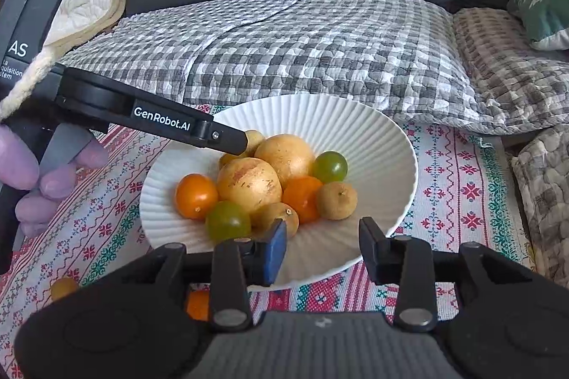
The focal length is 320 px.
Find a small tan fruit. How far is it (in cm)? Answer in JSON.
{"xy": [336, 200], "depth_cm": 20.5}
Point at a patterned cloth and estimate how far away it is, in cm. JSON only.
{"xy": [460, 179], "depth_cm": 24.9}
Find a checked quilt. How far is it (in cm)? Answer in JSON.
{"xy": [308, 42], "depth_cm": 39.0}
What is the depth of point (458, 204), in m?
0.23
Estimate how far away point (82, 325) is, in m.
0.04
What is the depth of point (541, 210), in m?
0.20
